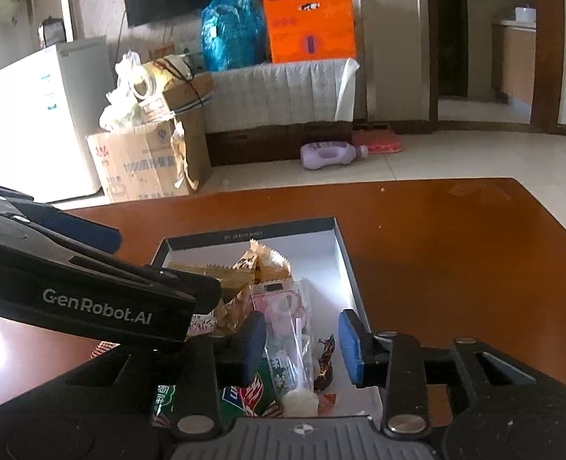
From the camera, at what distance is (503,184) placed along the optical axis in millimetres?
437

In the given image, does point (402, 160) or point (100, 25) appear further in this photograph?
point (100, 25)

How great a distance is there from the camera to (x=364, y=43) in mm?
1802

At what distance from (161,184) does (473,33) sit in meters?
3.063

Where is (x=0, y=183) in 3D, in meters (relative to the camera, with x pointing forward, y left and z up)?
(1.766, 1.862, 0.303)

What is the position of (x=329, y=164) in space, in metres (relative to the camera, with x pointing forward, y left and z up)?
(1.690, -0.223, 0.319)

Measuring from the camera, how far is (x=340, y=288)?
30.1 centimetres

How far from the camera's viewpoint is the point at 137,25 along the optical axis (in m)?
1.803

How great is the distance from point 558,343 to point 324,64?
1.589m

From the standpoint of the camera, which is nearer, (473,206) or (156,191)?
(473,206)

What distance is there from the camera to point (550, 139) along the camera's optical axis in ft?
6.067

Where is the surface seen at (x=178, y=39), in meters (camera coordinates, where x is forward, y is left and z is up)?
(1.903, 0.661, 1.173)

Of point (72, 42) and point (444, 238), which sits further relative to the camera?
point (72, 42)

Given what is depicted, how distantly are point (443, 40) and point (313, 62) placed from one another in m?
2.032

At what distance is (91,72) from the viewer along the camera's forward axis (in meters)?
1.691

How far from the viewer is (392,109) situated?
78.80 inches

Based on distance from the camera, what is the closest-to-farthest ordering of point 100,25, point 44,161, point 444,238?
point 444,238, point 44,161, point 100,25

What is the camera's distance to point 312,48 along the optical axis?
1.536m

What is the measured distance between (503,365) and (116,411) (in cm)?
8.6

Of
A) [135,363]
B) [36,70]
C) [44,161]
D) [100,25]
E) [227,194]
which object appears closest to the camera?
[135,363]

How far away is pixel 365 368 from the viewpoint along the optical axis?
0.087 metres

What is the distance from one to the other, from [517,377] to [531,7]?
11.295 ft

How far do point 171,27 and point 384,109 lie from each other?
4.672 ft
